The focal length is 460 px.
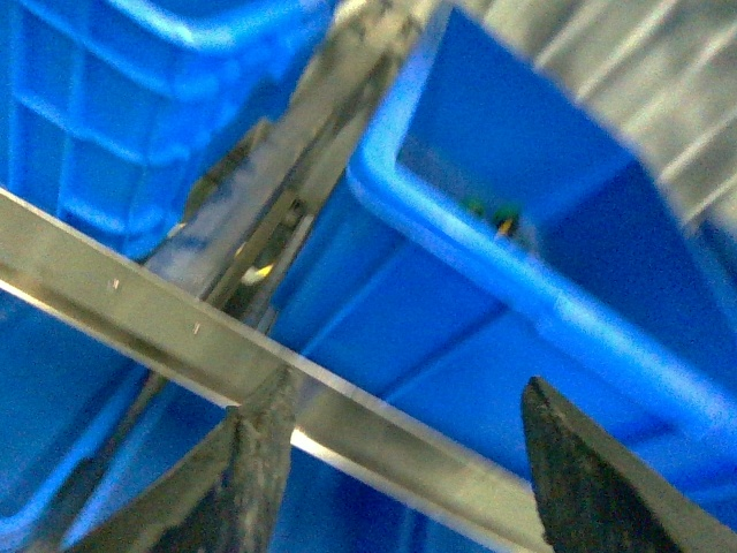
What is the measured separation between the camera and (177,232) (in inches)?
12.62

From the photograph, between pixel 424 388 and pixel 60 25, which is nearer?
pixel 60 25

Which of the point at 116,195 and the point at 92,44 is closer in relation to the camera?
the point at 92,44

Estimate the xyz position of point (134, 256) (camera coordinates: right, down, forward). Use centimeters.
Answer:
(-15.5, -1.7, 30.3)

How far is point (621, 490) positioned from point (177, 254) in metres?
0.288

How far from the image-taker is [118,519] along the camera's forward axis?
0.060 metres

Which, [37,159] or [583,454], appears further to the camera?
[37,159]

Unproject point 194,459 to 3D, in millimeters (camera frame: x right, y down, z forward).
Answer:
(-27, 27, 70)

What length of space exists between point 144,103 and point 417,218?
5.51 inches

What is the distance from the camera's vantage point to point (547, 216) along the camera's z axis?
71.0cm

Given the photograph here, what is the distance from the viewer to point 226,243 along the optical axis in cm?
32.8

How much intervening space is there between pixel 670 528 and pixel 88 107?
271 millimetres

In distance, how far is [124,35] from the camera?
19.5 cm

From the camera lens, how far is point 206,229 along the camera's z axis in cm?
32.2

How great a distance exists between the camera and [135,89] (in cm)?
21.2

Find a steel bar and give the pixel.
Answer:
[173,334]

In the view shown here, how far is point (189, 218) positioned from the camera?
330mm
